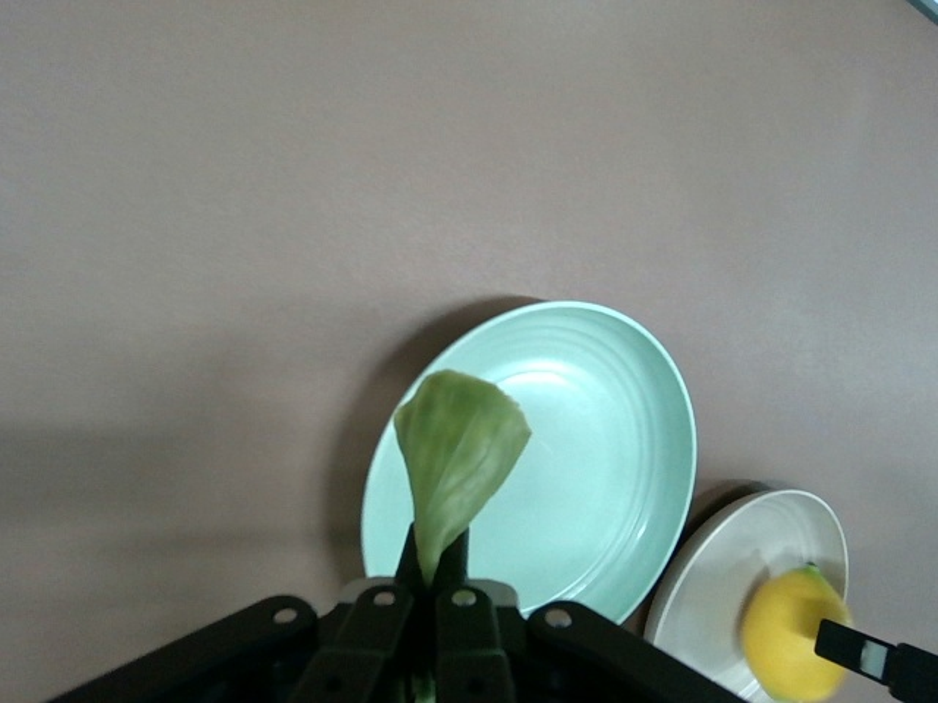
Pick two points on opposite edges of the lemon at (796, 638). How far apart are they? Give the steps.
Real size: about 7.4 cm
Opposite edges: (749, 662), (849, 613)
Size in pixels = sqrt((849 - 749)^2 + (662 - 613)^2) = 111 px
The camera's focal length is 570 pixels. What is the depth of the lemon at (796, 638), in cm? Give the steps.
Distance = focal length * real size / size in pixels = 570 * 7.4 / 111 = 38.0 cm
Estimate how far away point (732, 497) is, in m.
0.393
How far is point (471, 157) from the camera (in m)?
0.269
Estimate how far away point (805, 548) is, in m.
0.424
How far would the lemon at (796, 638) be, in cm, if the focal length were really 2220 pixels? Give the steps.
Distance = focal length * real size / size in pixels = 2220 * 7.4 / 111 = 148.0 cm
